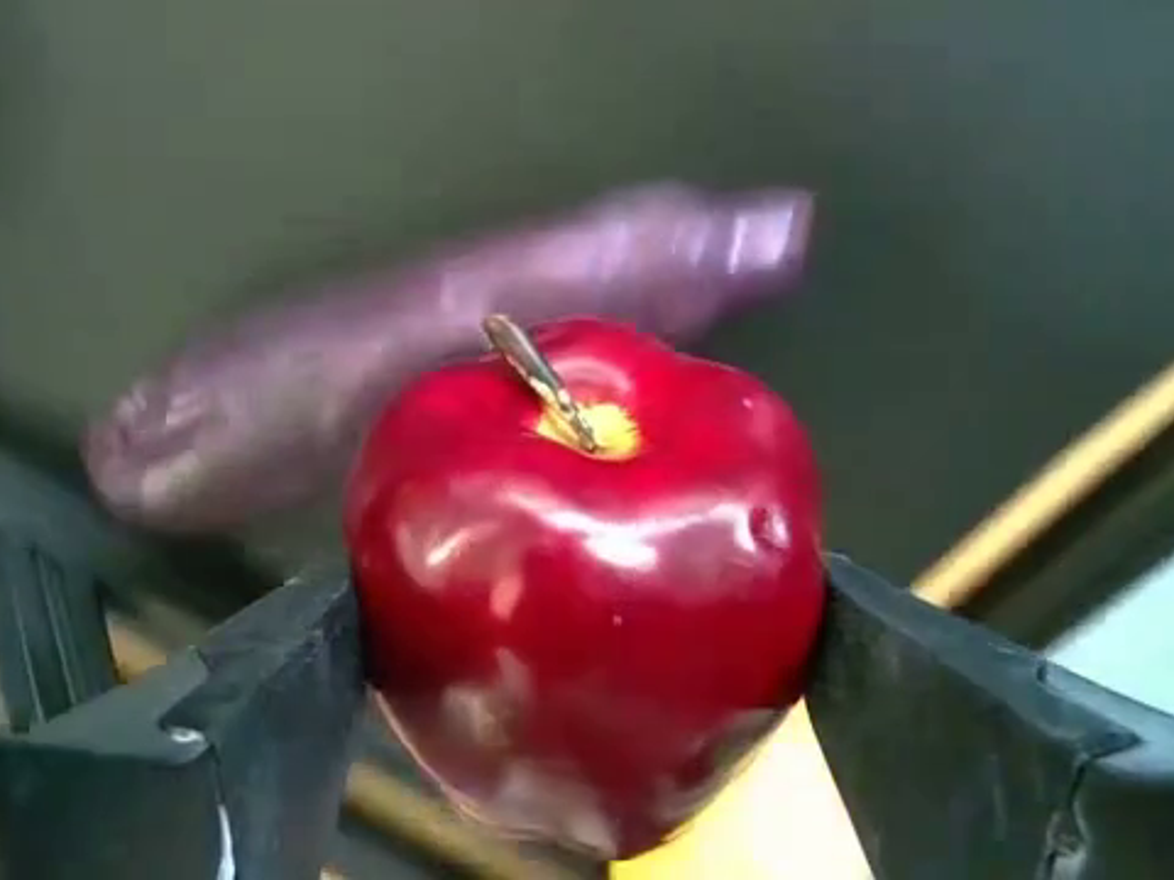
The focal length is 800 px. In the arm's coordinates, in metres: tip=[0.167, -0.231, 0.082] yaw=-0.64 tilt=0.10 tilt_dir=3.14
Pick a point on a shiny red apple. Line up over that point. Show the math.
Shiny red apple: pixel (583, 563)
Where the gripper would land: (559, 586)
Error right in the image ≈ 0.002 m
Error up in the image ≈ 0.016 m
Image right, in the arm's axes = (cos(yaw), sin(yaw)) = (cos(-0.64), sin(-0.64)) = (0.802, -0.597)
Image up, in the arm's axes = (-sin(yaw), cos(yaw)) = (0.597, 0.802)
Move = error right * image right + error up * image up = 0.002 * (0.802, -0.597) + 0.016 * (0.597, 0.802) = (0.011, 0.012) m
Target = tip + move = (0.167, -0.231) + (0.011, 0.012) = (0.178, -0.219) m
Distance to move = sqrt(0.011^2 + 0.012^2) = 0.016 m
Lined up to begin with (within 0.02 m)? 0.016 < 0.02, so yes
